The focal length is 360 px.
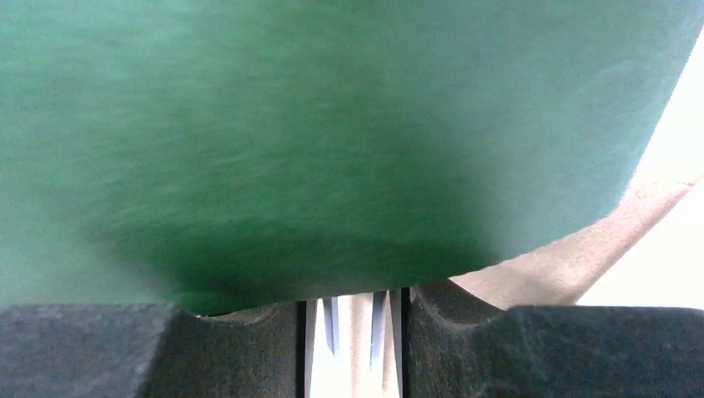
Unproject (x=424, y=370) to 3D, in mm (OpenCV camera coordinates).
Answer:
(12, 31, 66)

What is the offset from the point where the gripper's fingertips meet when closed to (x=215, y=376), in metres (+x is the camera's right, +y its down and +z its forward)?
(-0.016, 0.006, -0.105)

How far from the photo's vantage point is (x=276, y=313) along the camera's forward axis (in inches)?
2.76

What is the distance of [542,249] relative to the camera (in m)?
0.136

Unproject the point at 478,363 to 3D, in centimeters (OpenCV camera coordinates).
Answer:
(1.5, 2.1, 4.6)

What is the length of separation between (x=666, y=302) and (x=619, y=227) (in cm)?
2.9

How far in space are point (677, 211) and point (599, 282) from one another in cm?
3.4

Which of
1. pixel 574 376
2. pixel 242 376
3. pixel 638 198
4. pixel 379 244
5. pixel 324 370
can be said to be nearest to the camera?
pixel 574 376

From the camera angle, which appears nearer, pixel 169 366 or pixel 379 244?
pixel 169 366

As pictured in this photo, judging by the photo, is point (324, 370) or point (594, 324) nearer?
point (594, 324)

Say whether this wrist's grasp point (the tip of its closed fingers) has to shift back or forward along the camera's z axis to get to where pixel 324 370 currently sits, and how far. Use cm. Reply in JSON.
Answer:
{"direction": "forward", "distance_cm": 2.0}

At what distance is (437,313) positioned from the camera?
68 millimetres

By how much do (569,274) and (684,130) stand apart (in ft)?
0.200

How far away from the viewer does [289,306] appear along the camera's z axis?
0.078 meters

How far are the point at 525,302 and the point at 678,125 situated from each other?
8.0 centimetres

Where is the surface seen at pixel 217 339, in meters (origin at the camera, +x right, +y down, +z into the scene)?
(-0.017, 0.017, 0.044)

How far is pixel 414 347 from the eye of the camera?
0.074 metres

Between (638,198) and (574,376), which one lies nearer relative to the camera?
(574,376)

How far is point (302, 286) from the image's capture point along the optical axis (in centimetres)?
7.9

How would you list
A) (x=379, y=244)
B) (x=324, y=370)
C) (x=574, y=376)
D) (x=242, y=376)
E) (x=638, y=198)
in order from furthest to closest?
(x=324, y=370)
(x=638, y=198)
(x=379, y=244)
(x=242, y=376)
(x=574, y=376)

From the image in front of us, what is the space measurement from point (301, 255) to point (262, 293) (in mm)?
14

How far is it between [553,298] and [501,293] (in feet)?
0.061

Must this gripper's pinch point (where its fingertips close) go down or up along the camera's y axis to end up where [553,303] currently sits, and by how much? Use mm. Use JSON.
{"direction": "down", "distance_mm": 23}

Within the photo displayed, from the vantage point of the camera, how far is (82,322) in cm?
3.3

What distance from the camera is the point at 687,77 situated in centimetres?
11.6

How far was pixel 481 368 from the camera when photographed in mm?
45

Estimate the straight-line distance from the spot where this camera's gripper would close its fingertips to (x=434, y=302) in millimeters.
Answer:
74
